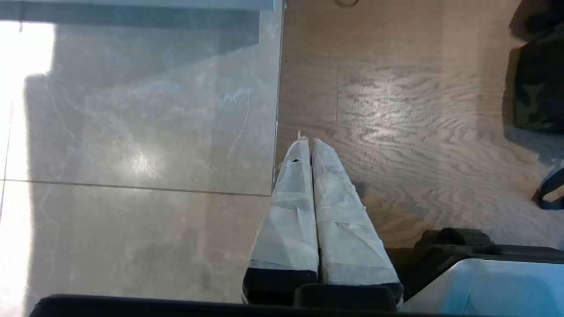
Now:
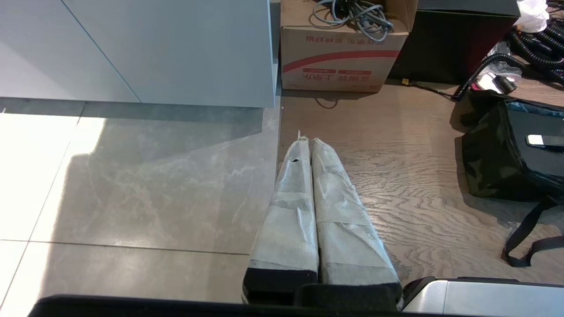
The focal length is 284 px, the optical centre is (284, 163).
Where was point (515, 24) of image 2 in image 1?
out of view
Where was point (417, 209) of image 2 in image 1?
[445, 144]
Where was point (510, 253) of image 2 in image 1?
[544, 196]
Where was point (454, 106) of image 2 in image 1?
[521, 1]
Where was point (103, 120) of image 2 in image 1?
[52, 27]
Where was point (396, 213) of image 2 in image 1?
[420, 148]
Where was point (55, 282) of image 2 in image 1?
[44, 222]
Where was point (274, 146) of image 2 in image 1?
[275, 62]
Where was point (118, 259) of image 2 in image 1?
[106, 199]
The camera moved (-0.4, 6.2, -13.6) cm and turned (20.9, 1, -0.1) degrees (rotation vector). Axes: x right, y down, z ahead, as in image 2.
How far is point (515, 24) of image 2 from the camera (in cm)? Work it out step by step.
Same point in image 1: out of view, so can't triangulate
Depth by eye ≈ 86.7 cm
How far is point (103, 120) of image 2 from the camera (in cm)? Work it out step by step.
Same point in image 1: (52, 27)
Lens distortion: small
Without the rotation = (52, 27) rotated by (-20.9, -1, 0.1) degrees = (67, 138)
Disparity in x = 67 - 103 = -36 px
Pixels from centre = 67 - 284 = -217 px
Depth = (focal length · move right - pixels from centre · move ahead) / disparity = (284 · (-0.4) - (-217) · (-13.6)) / (-36) = (-113.6 - 2951.2) / (-36) = -3064.8 / (-36) = 85.1 cm
